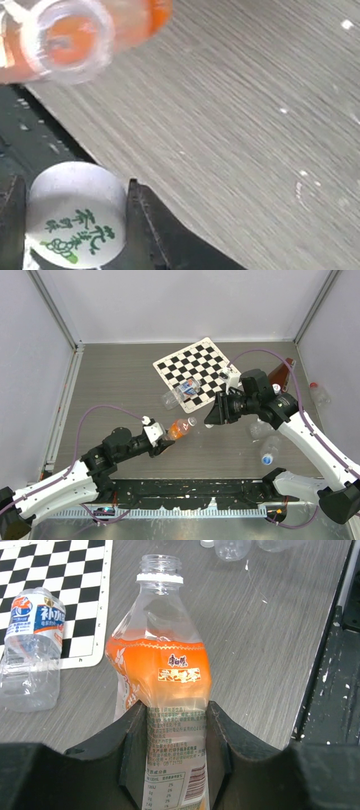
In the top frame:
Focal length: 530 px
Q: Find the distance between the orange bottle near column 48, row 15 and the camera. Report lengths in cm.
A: 18.3 cm
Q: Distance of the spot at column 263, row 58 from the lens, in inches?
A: 14.0 in
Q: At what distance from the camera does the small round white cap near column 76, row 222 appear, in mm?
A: 140 mm
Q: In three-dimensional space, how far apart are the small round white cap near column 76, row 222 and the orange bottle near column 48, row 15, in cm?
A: 8.1 cm
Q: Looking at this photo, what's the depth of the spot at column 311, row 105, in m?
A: 0.346 m
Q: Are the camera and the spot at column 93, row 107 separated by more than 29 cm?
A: yes
